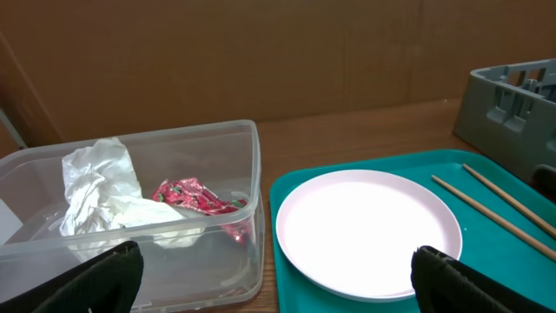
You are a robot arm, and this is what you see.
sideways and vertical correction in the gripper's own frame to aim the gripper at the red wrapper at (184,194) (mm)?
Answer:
Go 115 mm to the left and 120 mm down.
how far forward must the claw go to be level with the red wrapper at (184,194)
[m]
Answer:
That'd be 0.219 m.
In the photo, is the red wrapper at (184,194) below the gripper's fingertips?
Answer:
No.
